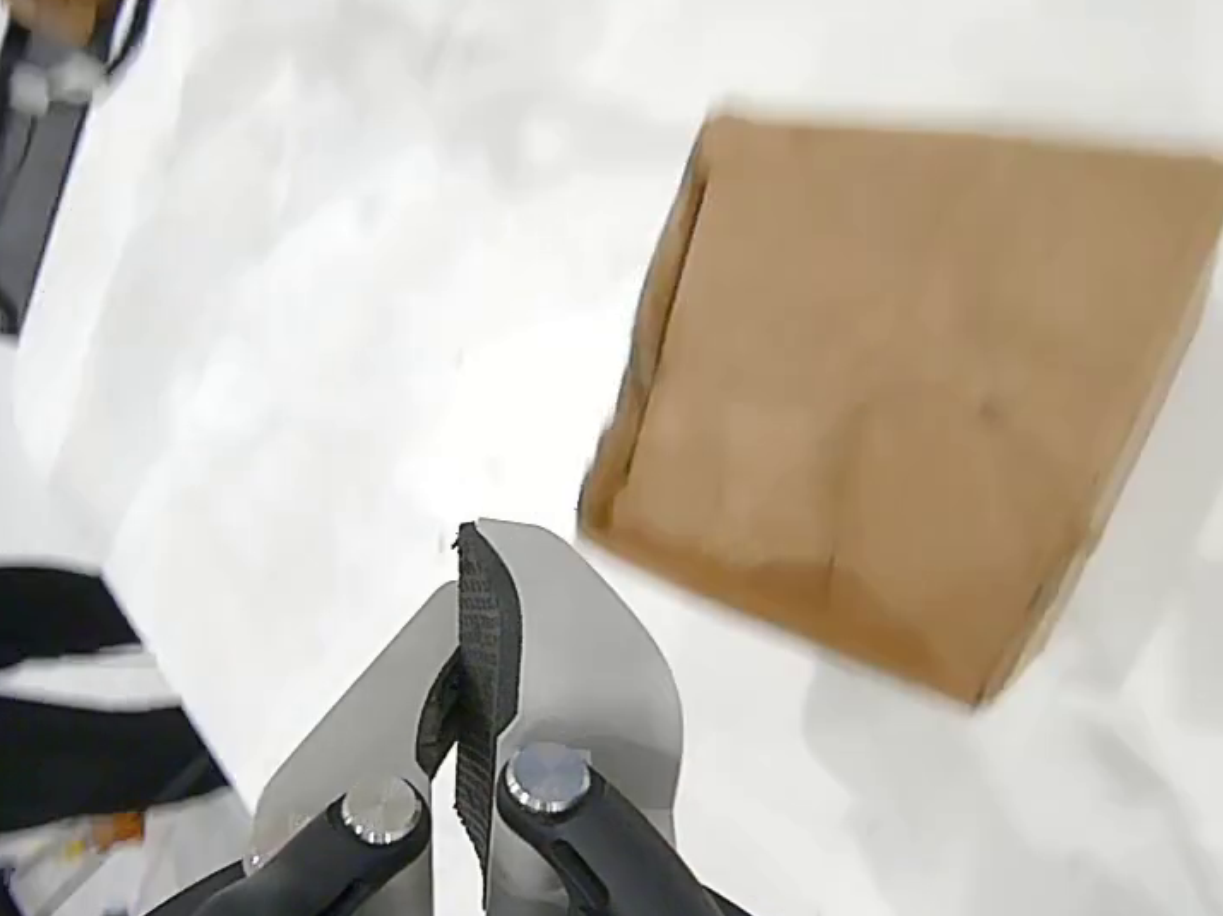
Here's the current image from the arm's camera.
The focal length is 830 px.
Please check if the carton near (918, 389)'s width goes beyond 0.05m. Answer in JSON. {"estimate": true}
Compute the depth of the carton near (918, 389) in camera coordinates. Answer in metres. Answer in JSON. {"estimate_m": 0.129}
